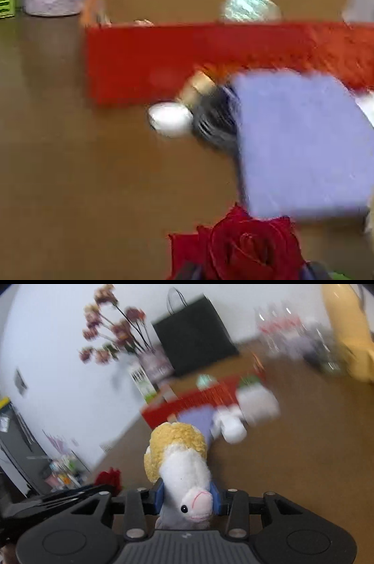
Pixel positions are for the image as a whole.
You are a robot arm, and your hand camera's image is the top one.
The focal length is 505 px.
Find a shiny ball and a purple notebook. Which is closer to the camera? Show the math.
Shiny ball: pixel (250, 6), depth ≈ 50.7 cm
Purple notebook: pixel (302, 144), depth ≈ 32.9 cm
Comparison: 32.9 < 50.7
Closer: purple notebook
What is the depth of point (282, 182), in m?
0.303
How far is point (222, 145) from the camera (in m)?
0.352
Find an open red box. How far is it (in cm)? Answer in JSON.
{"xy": [245, 57], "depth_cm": 40.4}
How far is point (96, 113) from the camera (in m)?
0.398
